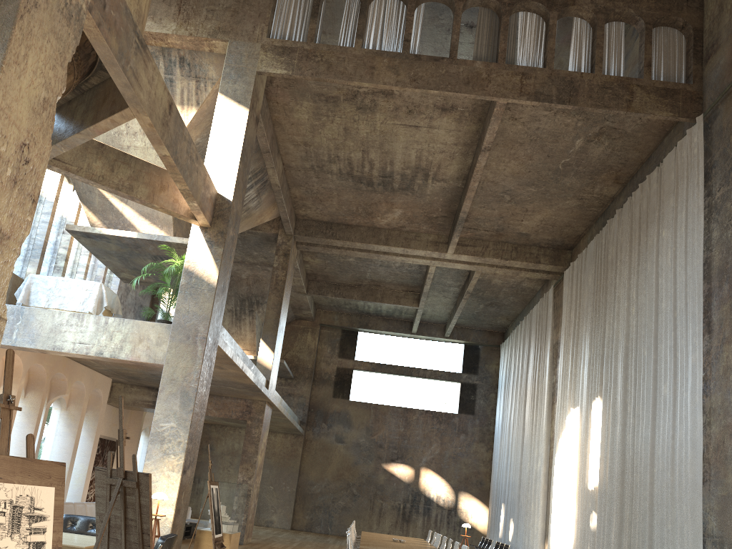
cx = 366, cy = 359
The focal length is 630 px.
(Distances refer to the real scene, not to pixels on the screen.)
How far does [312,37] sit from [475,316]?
1568 cm

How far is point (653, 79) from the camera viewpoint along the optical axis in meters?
11.7

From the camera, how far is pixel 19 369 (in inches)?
496

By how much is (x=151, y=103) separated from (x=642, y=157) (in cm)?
1036

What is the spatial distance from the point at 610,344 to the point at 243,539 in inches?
408

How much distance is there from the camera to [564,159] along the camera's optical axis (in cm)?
1382

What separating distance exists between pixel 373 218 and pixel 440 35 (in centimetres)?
502

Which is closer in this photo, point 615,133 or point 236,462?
point 615,133

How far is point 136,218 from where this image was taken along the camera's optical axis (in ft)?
43.5

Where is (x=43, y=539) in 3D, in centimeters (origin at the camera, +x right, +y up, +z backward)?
(-173, -96, -336)

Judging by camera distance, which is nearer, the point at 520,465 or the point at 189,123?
the point at 189,123

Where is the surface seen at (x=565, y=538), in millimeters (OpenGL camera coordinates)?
(4819, -4337, -15207)

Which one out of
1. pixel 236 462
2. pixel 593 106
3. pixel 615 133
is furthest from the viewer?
pixel 236 462

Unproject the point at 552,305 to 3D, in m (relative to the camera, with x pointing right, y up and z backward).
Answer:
(5.70, 1.64, -19.15)

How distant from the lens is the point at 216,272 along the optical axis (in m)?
10.5

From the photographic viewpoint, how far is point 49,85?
3.95 metres

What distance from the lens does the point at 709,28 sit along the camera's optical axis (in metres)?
11.3

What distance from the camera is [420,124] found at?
43.5 feet

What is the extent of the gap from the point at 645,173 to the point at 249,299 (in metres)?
14.3

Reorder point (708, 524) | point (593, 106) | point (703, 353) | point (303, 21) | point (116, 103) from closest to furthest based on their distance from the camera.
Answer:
point (116, 103), point (708, 524), point (703, 353), point (593, 106), point (303, 21)

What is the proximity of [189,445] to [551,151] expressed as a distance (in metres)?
9.71

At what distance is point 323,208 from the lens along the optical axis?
17.7 meters

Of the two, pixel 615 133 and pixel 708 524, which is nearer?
pixel 708 524
